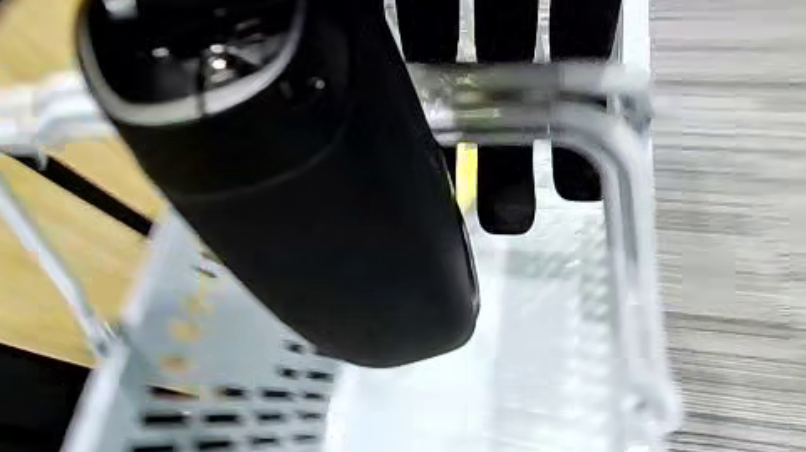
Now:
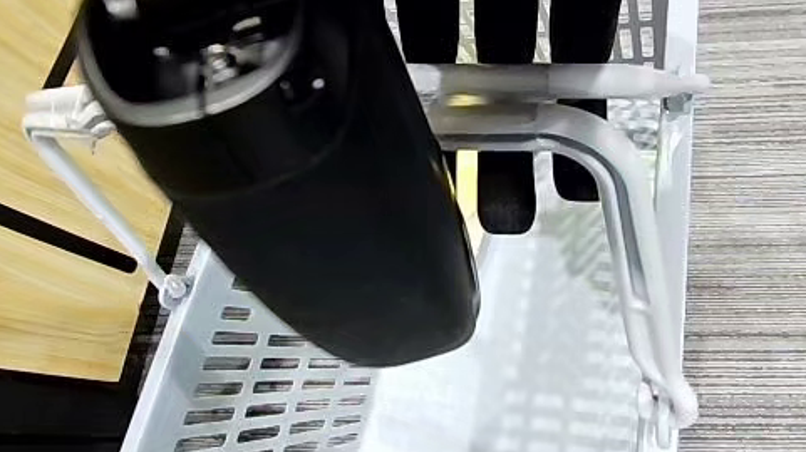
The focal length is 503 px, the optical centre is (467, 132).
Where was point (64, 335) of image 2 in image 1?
hidden
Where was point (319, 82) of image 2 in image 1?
on the gripper
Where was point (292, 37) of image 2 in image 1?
on the gripper
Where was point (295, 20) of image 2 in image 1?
on the gripper
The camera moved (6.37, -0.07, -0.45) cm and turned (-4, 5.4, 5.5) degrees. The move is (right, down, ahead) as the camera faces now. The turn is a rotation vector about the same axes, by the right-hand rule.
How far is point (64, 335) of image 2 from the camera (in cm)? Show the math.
In image 1: hidden, so can't triangulate
Depth ≈ 46.1 cm
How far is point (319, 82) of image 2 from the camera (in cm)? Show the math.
In image 1: it moves with the camera, so can't triangulate
Depth ≈ 5.4 cm
